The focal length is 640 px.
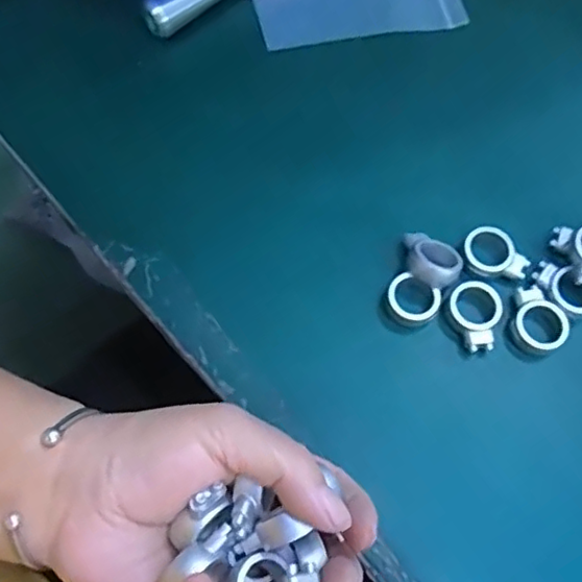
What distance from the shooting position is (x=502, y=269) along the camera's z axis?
316 mm

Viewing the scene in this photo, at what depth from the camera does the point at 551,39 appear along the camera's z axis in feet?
1.276

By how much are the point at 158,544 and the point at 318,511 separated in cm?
6.1

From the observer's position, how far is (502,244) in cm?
32.0

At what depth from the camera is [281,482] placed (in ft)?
0.712

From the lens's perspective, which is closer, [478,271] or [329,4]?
[478,271]

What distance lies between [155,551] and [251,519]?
3.6 centimetres

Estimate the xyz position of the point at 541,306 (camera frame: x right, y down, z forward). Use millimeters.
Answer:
(123, 8, 308)

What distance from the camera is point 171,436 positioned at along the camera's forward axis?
222mm

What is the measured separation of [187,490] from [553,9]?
358 mm

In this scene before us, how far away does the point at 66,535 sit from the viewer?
0.219 m

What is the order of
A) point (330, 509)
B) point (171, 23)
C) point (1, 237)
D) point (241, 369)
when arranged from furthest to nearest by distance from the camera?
point (1, 237)
point (171, 23)
point (241, 369)
point (330, 509)

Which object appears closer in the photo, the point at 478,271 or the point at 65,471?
the point at 65,471

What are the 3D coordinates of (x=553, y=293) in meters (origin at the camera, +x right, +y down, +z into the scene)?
(0.130, 0.001, 0.312)

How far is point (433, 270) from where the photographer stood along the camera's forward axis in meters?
0.308

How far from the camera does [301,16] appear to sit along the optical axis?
0.388 meters

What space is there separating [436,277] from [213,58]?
206 millimetres

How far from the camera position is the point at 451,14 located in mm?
388

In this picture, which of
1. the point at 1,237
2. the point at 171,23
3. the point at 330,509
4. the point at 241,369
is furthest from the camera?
the point at 1,237

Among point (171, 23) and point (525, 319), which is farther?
point (171, 23)

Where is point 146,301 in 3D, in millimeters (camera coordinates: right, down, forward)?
(-71, 6, 315)

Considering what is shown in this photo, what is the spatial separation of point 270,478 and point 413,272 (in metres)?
0.136
